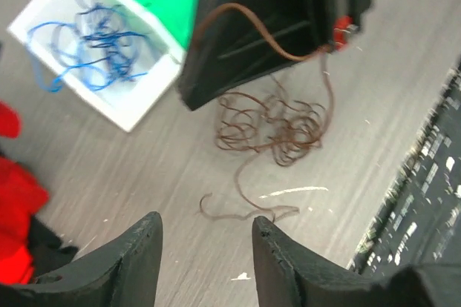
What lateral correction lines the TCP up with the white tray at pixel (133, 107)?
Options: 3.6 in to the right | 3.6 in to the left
3.6 in to the left
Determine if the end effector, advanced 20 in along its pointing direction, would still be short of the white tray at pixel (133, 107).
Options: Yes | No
No
